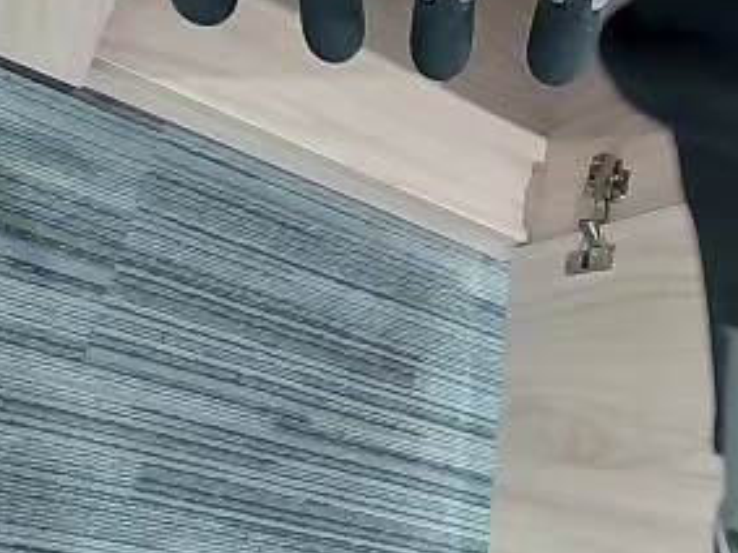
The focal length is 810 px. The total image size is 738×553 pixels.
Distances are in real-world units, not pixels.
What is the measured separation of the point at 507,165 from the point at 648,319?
22.9 cm

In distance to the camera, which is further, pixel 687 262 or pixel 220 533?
pixel 220 533

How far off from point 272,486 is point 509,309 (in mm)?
263

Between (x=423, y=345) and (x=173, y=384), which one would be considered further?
(x=423, y=345)

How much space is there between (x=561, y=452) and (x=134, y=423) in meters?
0.34

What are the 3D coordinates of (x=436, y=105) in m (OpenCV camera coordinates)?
(0.064, -0.157, 0.740)

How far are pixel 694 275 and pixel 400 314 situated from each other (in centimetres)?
28.7

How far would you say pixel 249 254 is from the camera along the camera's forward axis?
711mm

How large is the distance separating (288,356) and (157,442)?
0.13 m

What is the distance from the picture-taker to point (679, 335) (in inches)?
22.79

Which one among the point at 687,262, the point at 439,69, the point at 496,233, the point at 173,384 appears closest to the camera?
the point at 439,69

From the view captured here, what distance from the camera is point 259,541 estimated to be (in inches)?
26.91

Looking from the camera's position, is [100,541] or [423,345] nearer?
[100,541]

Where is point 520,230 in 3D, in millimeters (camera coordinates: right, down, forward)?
(142, -43, 752)

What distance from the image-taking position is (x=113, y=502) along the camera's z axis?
63.3cm

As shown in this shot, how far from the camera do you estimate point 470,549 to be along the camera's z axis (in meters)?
0.78

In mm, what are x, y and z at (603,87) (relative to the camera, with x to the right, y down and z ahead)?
(201, -161, 687)

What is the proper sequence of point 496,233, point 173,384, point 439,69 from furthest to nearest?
point 496,233
point 173,384
point 439,69

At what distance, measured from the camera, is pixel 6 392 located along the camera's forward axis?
608 mm

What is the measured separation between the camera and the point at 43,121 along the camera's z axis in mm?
643

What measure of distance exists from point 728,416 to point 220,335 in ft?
2.07

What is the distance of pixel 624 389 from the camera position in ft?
2.02

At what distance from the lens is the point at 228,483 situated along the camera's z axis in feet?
2.22
